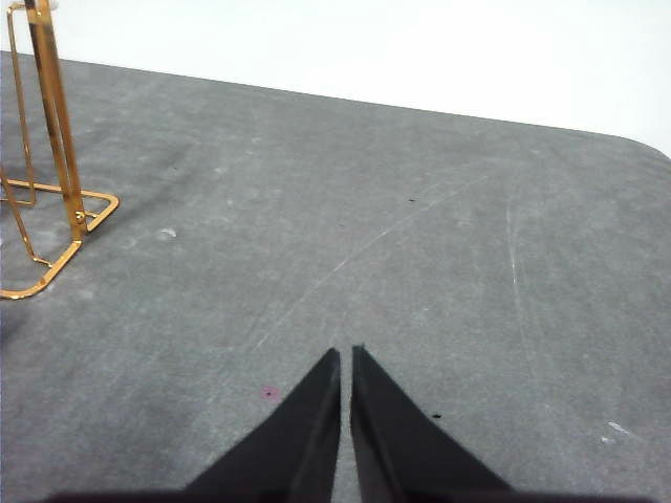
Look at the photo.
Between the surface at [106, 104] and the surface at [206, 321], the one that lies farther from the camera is the surface at [106, 104].
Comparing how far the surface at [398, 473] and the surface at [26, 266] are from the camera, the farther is the surface at [26, 266].
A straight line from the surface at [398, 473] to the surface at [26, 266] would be 31.6 centimetres long.
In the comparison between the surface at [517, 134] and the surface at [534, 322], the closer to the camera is the surface at [534, 322].
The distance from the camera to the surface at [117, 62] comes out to 66.7 centimetres.
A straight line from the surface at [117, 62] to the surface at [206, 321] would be 54.3 centimetres long.
